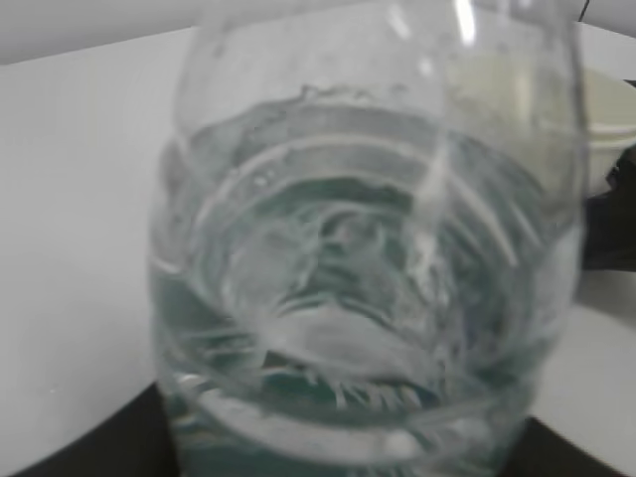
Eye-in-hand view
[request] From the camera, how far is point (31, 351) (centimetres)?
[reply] 17.1 cm
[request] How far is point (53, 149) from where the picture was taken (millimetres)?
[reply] 266 mm
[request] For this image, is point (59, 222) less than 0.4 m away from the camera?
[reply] yep
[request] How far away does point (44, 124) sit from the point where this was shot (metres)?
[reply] 0.284 m
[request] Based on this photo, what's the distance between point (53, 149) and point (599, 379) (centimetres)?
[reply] 28.9 cm
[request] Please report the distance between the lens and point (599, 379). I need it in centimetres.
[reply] 20.8 cm
